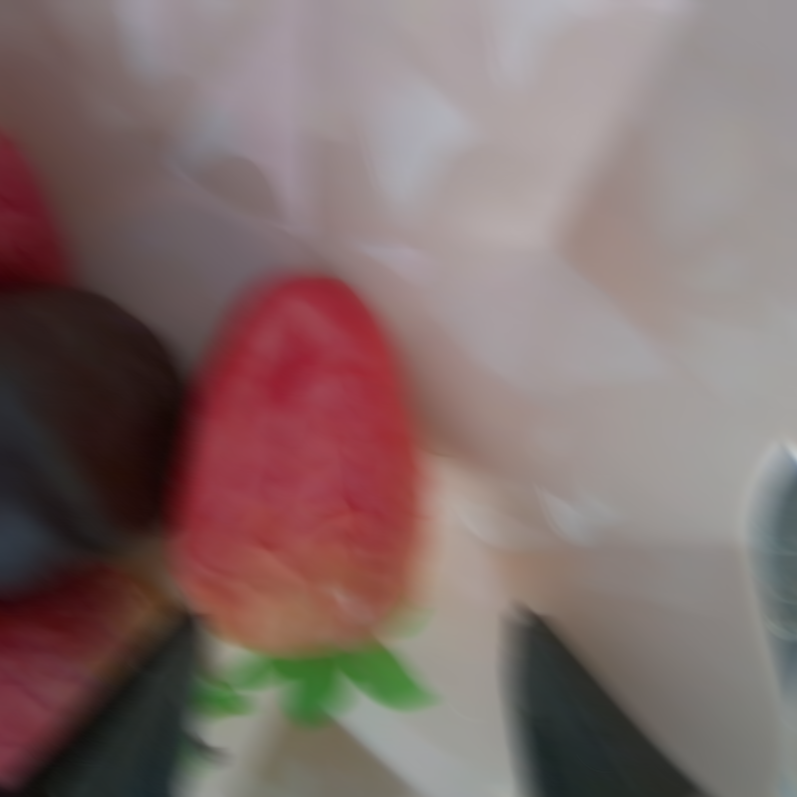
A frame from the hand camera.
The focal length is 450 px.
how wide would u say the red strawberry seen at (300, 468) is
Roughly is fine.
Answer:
5 centimeters
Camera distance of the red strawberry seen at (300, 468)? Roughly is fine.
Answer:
8 centimeters
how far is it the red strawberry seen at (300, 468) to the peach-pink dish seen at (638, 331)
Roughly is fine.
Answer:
6 centimeters
